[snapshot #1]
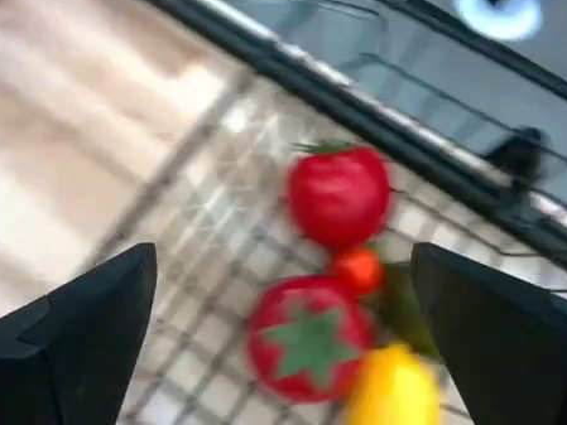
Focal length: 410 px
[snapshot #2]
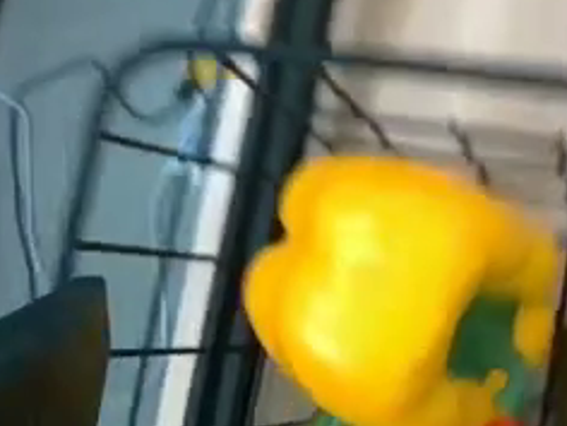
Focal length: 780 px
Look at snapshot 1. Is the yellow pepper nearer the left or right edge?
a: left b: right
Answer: b
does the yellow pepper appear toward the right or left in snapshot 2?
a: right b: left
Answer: a
